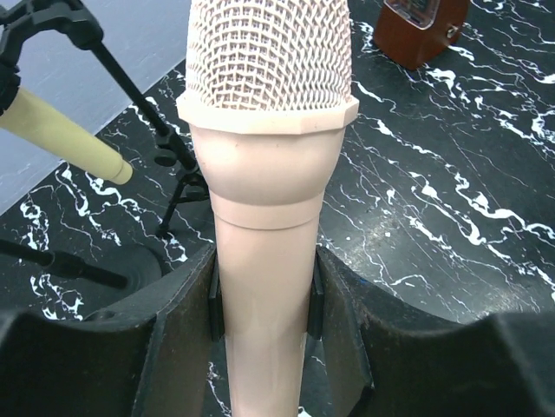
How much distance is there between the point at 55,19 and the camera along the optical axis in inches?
7.29

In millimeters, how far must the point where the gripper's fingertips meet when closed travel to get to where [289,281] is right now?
35

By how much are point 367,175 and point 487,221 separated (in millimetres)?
155

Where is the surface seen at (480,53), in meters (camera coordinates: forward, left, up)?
(0.497, -0.311, 0.234)

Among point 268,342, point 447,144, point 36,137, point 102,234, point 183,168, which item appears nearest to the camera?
point 268,342

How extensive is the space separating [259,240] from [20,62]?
0.487 meters

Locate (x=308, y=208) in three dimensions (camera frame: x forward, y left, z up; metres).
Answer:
(0.105, -0.011, 0.001)

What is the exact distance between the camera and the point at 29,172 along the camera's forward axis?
0.517m

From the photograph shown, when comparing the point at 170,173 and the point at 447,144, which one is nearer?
the point at 447,144

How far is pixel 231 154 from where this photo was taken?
88 millimetres

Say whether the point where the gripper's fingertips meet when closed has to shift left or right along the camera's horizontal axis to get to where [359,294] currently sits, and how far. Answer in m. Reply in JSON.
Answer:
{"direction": "right", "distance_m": 0.025}

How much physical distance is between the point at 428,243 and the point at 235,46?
394 mm

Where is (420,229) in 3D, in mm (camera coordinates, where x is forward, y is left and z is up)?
(419, -185, -23)

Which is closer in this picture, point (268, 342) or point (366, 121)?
point (268, 342)

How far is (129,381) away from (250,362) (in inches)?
3.25

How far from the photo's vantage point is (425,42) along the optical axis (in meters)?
0.468

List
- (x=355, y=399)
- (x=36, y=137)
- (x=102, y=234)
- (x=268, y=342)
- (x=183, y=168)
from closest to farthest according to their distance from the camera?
(x=355, y=399), (x=268, y=342), (x=36, y=137), (x=183, y=168), (x=102, y=234)

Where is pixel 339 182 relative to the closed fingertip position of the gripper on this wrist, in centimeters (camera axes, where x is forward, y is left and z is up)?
(30.9, -9.4, 5.8)

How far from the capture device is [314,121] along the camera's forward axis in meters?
0.086

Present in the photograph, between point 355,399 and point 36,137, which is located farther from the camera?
point 36,137

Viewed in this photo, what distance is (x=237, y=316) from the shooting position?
125mm

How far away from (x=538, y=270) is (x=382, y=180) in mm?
202

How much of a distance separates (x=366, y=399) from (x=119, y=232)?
1.549ft

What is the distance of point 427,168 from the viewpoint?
0.446 m

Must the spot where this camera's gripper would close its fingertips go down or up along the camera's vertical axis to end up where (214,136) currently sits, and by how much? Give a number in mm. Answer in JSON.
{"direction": "up", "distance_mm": 38}

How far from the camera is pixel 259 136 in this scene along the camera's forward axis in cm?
8.5

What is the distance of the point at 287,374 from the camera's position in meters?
0.140
